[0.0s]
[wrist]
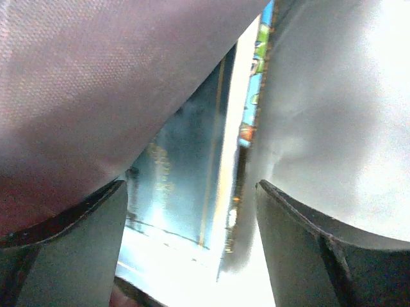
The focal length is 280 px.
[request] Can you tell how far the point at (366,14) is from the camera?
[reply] About 0.149 m.
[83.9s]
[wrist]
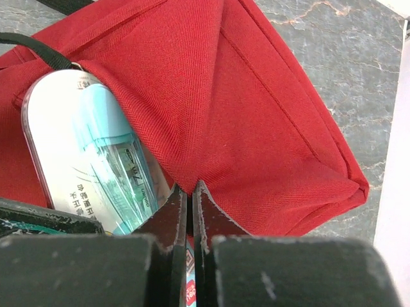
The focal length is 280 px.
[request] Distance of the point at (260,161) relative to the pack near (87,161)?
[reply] About 0.135 m.
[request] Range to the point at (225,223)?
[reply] About 0.088 m.
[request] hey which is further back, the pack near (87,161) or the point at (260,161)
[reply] The point at (260,161).
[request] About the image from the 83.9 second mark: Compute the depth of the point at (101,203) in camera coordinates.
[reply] About 0.137 m.
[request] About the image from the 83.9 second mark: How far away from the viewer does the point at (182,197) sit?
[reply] About 0.116 m.
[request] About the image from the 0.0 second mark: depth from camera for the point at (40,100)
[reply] About 0.085 m.
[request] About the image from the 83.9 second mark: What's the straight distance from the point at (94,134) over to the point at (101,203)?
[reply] About 0.036 m.
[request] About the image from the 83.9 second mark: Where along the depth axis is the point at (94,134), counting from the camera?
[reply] About 0.144 m.
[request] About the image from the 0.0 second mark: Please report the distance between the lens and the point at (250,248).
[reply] About 0.197 m.
